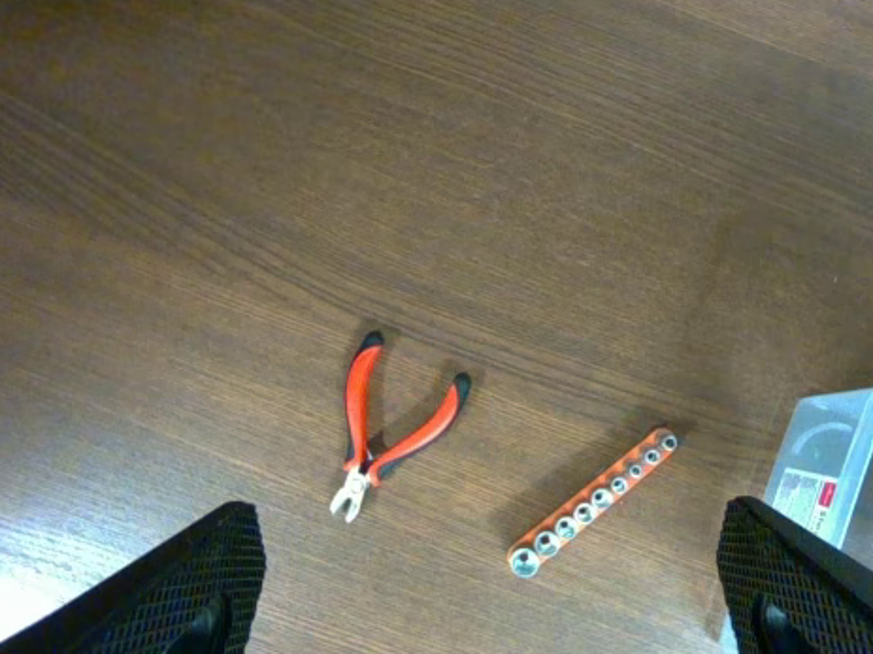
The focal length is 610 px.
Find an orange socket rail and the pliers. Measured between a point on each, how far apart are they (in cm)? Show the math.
Orange socket rail: at (609, 487), depth ≈ 36.2 cm
Pliers: at (366, 468), depth ≈ 36.0 cm
Gap in the image plane ≈ 14.4 cm
Depth gap = 36.2 - 36.0 = 0.2 cm
Straight-line distance = √(gap in the image plane² + depth gap²) = √(14.4² + 0.2²) = 14.4 cm
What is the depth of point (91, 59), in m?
0.40
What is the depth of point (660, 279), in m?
0.39
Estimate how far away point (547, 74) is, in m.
0.40
